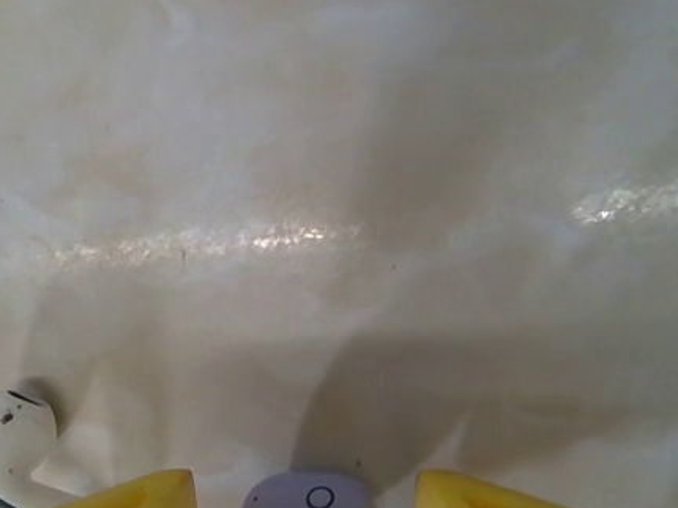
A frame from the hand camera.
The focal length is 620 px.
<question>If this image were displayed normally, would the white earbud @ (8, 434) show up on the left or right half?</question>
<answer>left</answer>
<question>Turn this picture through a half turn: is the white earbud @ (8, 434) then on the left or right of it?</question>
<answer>right</answer>
